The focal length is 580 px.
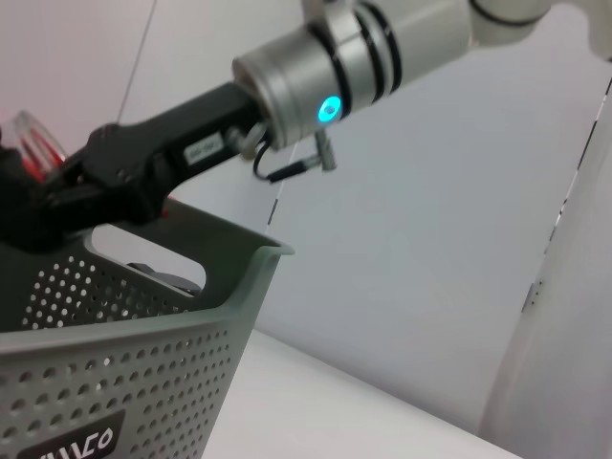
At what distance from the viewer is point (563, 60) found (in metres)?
0.804

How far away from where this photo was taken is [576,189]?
79.6 cm

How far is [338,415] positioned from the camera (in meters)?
0.665

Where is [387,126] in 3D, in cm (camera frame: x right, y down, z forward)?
(13.1, -15.9, 86.7)

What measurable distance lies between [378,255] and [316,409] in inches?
10.99

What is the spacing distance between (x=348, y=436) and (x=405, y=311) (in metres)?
0.272

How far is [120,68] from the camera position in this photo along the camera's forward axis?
0.541m

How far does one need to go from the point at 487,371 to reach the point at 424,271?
6.35 inches

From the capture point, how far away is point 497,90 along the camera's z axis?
82.6 cm

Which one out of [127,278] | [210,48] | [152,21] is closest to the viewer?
[127,278]

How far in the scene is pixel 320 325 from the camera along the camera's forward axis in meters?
0.880

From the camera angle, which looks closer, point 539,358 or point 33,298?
point 33,298

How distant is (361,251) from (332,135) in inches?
7.27

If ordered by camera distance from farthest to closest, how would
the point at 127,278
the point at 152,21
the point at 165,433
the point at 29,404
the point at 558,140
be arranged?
the point at 558,140, the point at 152,21, the point at 127,278, the point at 165,433, the point at 29,404

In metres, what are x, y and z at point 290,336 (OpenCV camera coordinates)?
(-0.014, 0.158, 0.894)

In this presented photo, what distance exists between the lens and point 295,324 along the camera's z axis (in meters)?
0.892

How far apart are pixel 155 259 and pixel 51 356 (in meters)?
0.501

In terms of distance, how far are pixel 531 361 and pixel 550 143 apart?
300mm

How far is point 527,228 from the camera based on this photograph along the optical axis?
806 millimetres

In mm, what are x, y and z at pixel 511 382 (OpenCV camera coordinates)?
(291, 205, 810)

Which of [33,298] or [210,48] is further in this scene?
[210,48]

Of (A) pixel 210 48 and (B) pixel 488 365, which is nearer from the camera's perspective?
(A) pixel 210 48

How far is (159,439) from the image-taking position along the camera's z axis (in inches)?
11.87
